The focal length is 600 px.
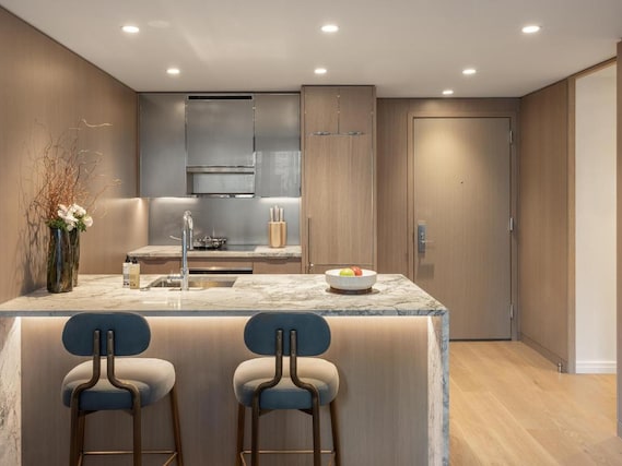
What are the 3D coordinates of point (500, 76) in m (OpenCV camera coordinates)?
(1.55, -1.28, 4.94)

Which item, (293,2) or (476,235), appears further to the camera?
(476,235)

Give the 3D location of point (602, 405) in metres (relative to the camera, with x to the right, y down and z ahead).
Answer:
(2.07, 1.23, 4.31)

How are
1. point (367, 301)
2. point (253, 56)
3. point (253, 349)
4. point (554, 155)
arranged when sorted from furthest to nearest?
point (554, 155)
point (253, 56)
point (367, 301)
point (253, 349)

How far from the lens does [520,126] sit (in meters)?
5.92

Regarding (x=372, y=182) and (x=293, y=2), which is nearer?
(x=293, y=2)

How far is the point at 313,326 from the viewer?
239 centimetres

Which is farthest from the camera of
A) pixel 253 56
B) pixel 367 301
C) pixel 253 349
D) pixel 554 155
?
pixel 554 155

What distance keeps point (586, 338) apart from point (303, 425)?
308 centimetres

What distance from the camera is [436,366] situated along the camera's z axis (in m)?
2.83

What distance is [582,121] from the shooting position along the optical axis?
16.1ft

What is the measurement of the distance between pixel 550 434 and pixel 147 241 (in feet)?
13.0

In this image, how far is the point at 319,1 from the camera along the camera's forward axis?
9.98 ft

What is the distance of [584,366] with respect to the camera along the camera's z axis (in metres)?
5.03

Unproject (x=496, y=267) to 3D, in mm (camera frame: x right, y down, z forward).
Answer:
(1853, 349, 6020)

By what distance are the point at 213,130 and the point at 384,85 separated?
63.0 inches

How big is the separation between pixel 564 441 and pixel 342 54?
2.86 metres

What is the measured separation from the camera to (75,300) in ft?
9.60

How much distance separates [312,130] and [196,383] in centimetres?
284

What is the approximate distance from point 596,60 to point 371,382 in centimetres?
300

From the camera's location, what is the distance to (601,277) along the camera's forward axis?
16.4 ft

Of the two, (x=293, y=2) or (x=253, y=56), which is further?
(x=253, y=56)

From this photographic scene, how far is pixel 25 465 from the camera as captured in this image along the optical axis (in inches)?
117
